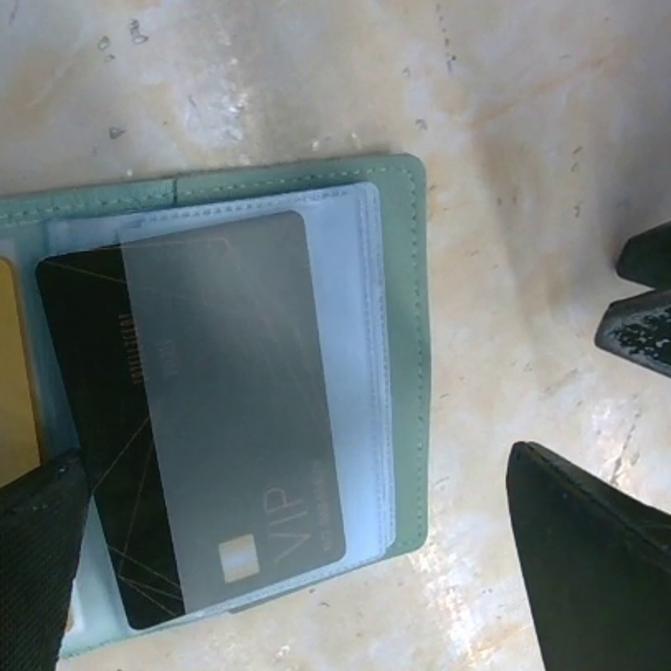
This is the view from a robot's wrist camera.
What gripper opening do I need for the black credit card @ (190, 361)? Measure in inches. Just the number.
2.2
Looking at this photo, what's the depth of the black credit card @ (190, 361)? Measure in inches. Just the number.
5.9
